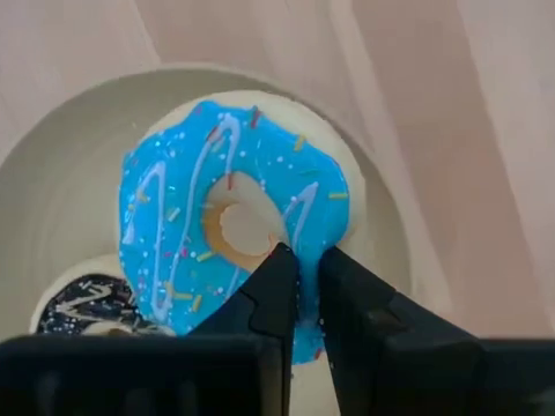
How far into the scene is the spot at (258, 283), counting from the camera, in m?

0.081 metres.

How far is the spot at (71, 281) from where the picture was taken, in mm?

157 millimetres.

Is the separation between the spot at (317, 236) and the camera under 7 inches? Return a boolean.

True

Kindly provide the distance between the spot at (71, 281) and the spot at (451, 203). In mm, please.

187 millimetres.

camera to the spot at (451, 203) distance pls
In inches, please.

7.8 inches.

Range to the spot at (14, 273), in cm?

17.1 centimetres.

